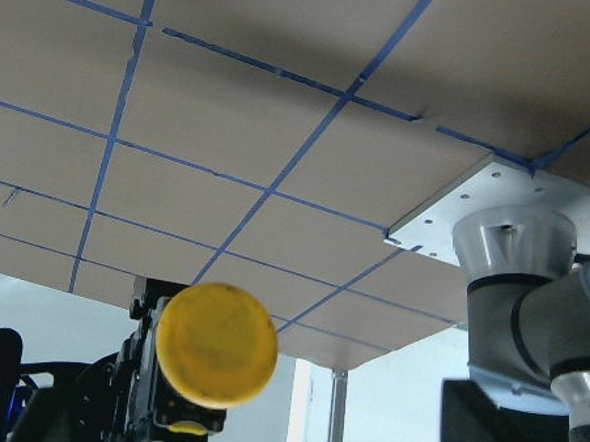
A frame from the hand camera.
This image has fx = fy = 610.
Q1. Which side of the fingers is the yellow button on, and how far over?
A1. 0.9 cm left

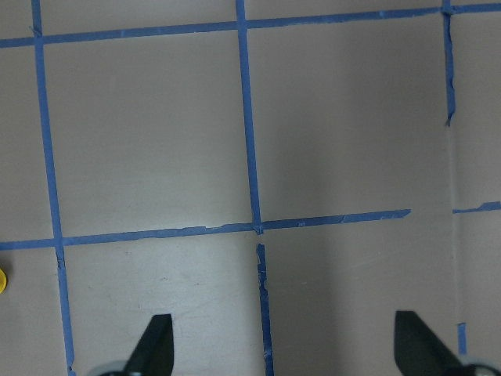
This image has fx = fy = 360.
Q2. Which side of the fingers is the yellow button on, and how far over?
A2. 31.2 cm left

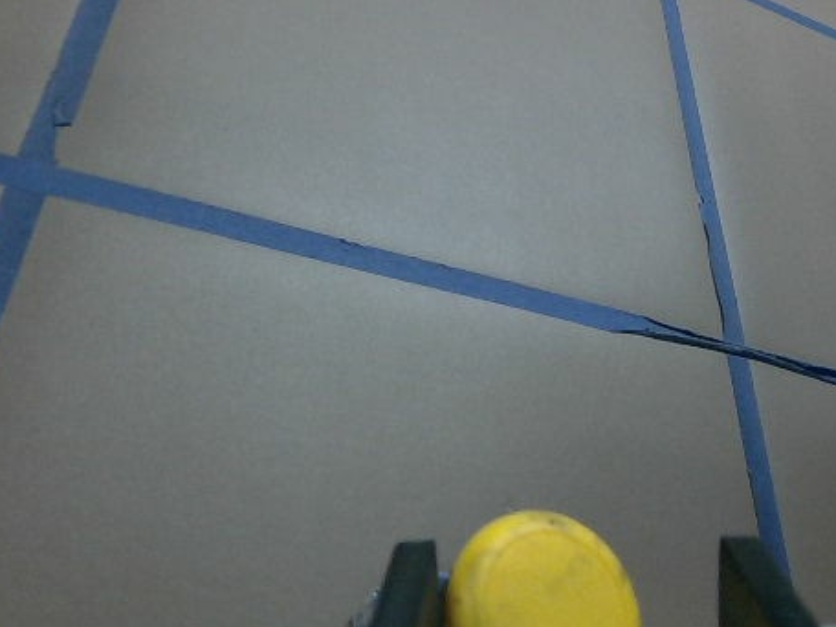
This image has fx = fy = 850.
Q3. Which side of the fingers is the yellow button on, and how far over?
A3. 0.7 cm left

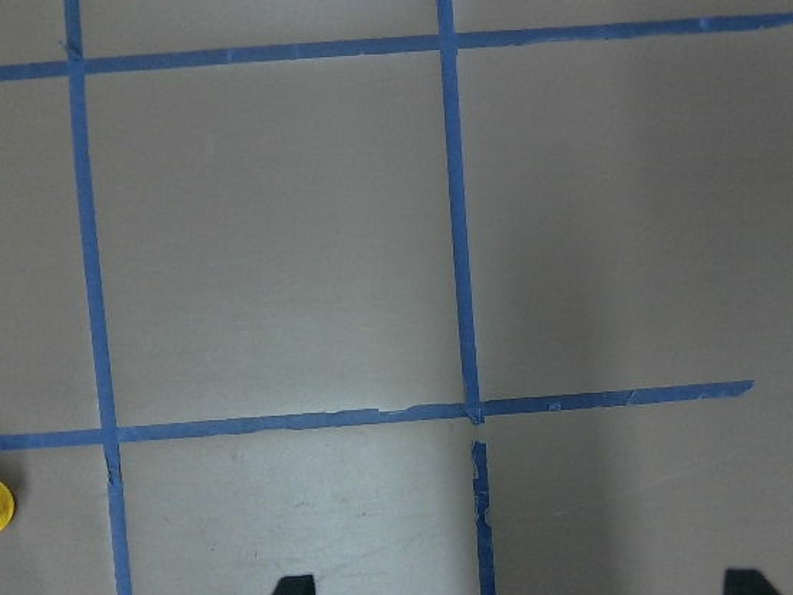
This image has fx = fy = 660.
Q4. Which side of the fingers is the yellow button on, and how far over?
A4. 31.0 cm left

